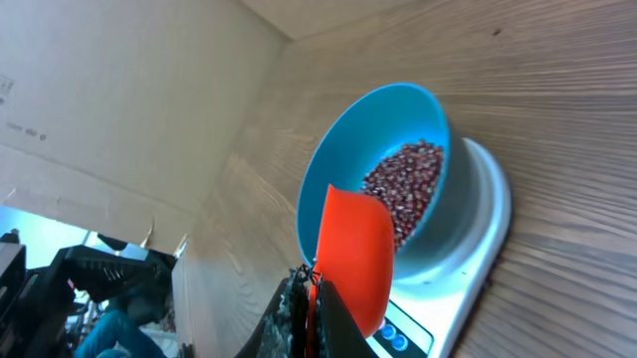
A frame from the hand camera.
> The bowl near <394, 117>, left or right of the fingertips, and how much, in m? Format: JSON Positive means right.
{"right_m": 0.072}
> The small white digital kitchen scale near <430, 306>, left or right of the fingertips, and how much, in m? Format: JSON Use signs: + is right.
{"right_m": 0.090}
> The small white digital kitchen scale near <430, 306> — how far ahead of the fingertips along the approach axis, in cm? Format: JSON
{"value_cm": 11.7}
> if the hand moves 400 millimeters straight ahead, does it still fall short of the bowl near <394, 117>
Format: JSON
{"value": false}
